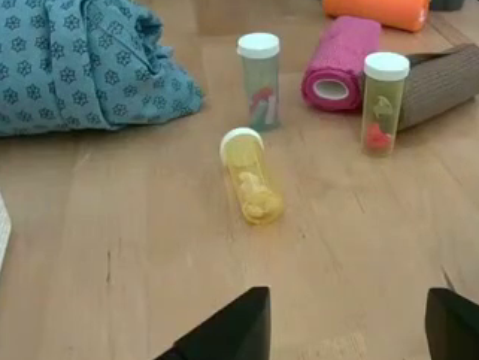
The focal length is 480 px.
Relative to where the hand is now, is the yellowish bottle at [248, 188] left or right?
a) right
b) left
b
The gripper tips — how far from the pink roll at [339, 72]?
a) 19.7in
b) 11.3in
b
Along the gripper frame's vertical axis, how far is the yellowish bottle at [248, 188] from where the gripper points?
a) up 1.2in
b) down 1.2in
b
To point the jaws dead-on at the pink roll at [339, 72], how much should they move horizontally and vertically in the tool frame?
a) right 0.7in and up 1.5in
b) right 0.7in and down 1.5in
a
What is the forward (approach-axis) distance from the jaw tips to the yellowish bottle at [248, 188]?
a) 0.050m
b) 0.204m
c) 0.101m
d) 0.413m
b
